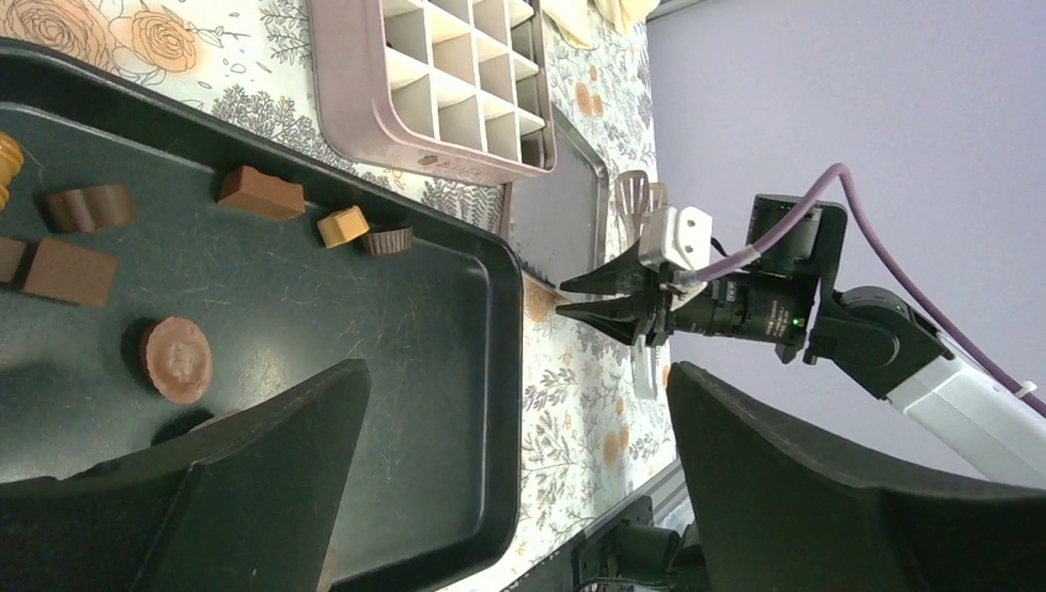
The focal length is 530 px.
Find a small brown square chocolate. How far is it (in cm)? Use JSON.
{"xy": [74, 270], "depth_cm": 19.2}
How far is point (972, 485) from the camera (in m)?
0.06
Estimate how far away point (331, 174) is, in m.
0.28
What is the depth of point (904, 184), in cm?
70.9
